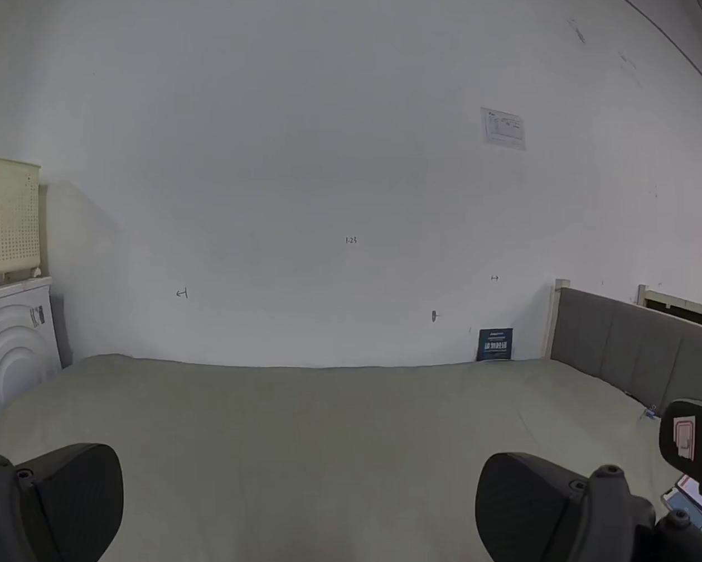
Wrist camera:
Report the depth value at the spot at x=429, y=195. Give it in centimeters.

116.5cm

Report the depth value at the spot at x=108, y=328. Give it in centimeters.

104.0cm

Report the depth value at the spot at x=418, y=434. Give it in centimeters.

69.3cm

